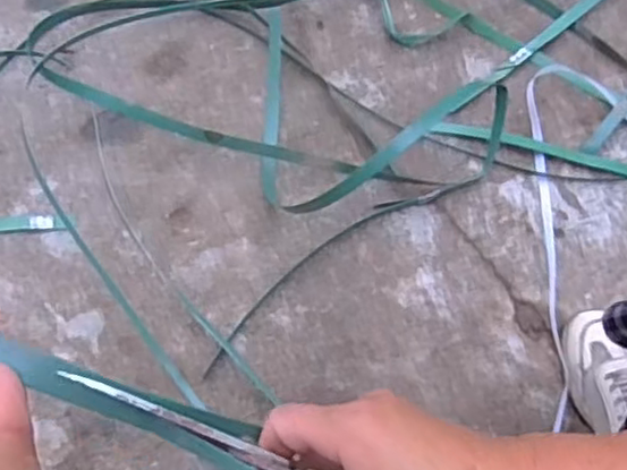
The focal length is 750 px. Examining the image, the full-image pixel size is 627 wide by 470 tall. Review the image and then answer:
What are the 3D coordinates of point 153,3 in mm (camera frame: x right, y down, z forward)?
(-202, -293, 974)

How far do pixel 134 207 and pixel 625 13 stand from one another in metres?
0.665

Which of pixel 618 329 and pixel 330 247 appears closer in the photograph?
pixel 618 329

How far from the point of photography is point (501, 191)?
34.42 inches

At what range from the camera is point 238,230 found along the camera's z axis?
0.862 m

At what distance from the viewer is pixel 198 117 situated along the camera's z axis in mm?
912

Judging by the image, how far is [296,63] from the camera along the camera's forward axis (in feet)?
3.047

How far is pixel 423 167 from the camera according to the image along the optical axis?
0.887m

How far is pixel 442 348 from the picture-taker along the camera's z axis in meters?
0.809

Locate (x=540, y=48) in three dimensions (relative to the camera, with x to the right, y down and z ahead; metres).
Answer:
(0.285, -0.233, 0.937)

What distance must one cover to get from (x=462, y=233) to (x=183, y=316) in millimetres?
326

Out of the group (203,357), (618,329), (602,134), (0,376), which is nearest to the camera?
(0,376)

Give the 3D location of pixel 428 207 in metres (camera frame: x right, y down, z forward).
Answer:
(0.134, -0.031, 0.869)

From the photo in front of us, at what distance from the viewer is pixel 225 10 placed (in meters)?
0.961

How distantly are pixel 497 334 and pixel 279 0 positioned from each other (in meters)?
0.502

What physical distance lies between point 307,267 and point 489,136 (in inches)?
10.72

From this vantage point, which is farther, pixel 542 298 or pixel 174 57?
pixel 174 57

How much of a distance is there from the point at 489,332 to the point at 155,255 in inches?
14.84

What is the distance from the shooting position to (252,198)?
875mm

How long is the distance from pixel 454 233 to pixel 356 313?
148 mm

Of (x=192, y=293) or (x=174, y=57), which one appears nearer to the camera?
(x=192, y=293)

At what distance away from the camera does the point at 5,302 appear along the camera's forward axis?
2.714 ft

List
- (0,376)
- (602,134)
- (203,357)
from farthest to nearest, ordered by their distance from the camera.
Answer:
(602,134) > (203,357) > (0,376)
